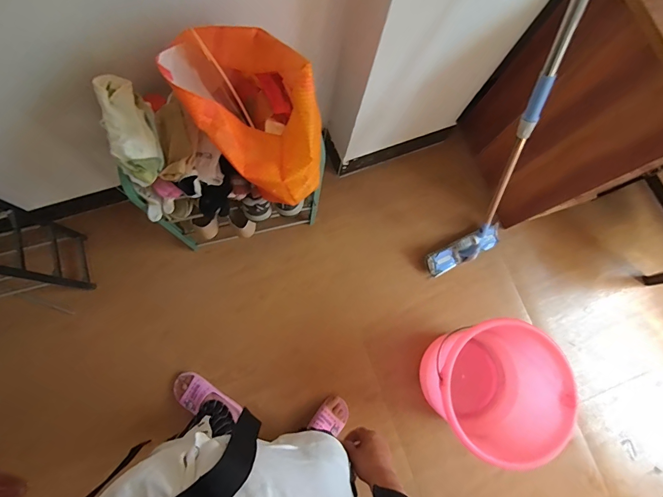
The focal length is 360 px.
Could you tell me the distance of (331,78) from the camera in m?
1.049

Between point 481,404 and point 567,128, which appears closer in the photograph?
point 567,128

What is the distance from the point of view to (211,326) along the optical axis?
121.1 centimetres

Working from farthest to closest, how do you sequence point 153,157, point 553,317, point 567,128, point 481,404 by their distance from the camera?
1. point 553,317
2. point 481,404
3. point 567,128
4. point 153,157

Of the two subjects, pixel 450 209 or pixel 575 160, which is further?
pixel 450 209

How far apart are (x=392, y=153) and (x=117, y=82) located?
2.958 feet

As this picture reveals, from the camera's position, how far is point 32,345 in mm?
1231

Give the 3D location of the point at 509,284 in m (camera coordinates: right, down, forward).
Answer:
(0.639, 0.131, 1.311)

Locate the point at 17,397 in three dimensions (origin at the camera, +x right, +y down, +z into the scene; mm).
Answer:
(-1076, 510, 1235)

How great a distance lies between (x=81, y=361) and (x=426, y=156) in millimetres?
1446

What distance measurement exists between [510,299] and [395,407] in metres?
0.559

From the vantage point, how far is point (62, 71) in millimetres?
932

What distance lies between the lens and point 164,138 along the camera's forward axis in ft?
2.429

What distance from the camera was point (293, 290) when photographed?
1.223 metres

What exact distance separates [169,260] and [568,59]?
1.302m

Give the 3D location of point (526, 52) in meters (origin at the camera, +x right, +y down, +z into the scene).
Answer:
(0.550, -0.555, 1.027)

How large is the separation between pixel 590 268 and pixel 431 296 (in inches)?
23.83

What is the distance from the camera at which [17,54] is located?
83.0 centimetres

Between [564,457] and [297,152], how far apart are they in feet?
4.152

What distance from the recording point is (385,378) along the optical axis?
3.891 ft

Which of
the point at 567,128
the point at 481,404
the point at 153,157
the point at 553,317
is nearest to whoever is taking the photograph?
the point at 153,157

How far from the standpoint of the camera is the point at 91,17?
2.856ft

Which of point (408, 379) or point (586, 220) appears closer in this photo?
point (408, 379)
